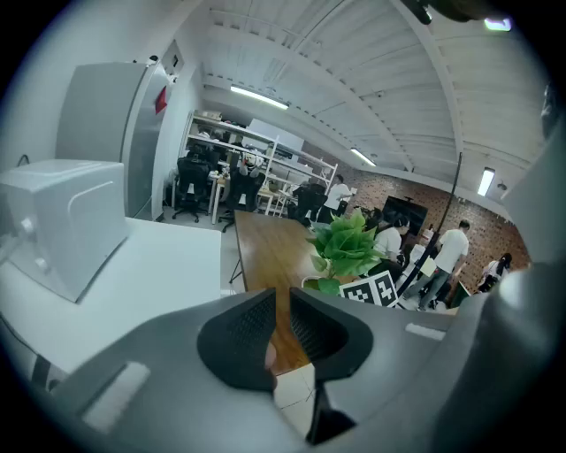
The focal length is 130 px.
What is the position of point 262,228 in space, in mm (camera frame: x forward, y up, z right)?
(869, -21, -138)

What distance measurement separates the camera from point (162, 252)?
350 mm

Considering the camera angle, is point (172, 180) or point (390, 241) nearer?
point (390, 241)

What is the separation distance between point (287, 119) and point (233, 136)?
67.66 inches

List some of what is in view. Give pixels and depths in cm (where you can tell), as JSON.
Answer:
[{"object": "wooden table", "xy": [264, 248], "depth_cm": 66.1}, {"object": "plant", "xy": [346, 248]}]

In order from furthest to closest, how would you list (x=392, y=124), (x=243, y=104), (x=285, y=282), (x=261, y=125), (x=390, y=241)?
(x=261, y=125), (x=243, y=104), (x=392, y=124), (x=390, y=241), (x=285, y=282)

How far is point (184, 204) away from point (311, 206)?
93.20 inches

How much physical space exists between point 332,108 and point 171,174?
3678mm

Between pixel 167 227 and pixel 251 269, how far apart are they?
1.316ft

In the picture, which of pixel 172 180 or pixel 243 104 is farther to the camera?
pixel 243 104

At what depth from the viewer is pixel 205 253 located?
0.435 metres

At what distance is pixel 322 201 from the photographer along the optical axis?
2.573 m

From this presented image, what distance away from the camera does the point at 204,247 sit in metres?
0.461

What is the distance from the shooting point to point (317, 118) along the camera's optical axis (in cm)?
301.5

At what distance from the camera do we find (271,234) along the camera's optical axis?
33.07 inches

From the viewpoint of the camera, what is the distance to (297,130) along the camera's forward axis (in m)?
3.518

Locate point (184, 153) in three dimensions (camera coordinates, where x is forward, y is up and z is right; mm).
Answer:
(2303, 1567, -2145)

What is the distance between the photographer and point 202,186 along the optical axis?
1.934 meters
